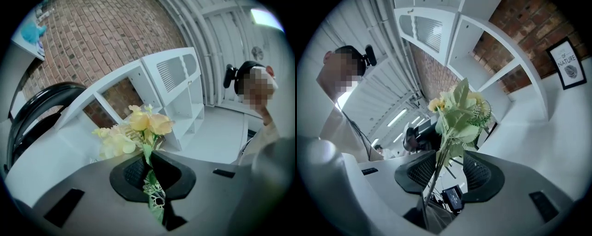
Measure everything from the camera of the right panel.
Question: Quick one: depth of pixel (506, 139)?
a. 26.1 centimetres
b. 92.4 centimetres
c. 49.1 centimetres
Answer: a

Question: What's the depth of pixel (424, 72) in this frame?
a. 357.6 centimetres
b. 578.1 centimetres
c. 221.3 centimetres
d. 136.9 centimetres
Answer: d

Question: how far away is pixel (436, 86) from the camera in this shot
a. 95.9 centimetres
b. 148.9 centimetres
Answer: b

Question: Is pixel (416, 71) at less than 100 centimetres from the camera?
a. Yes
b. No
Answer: b

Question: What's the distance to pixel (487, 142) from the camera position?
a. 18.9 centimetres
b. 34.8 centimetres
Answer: b

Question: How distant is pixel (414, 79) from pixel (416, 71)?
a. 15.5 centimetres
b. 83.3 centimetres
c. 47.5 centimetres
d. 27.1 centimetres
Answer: d

